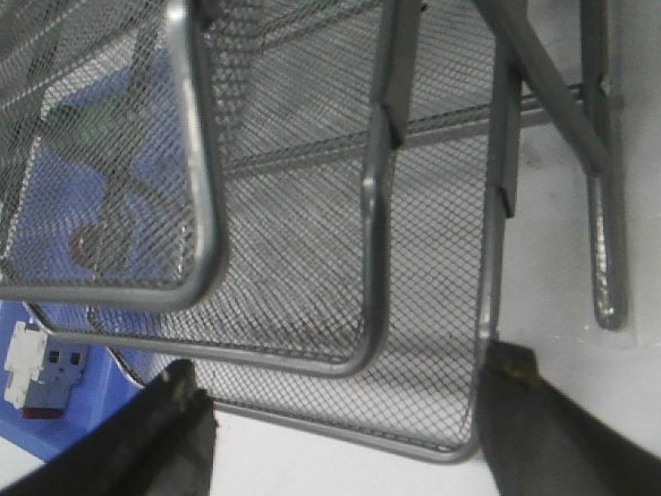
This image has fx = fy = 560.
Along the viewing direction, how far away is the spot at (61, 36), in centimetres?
Approximately 23 centimetres
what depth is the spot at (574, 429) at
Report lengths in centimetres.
Approximately 8 centimetres
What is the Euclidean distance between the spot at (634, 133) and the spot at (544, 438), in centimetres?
Approximately 18 centimetres
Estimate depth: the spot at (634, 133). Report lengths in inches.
Approximately 9 inches
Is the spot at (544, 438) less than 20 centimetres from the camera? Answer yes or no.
Yes
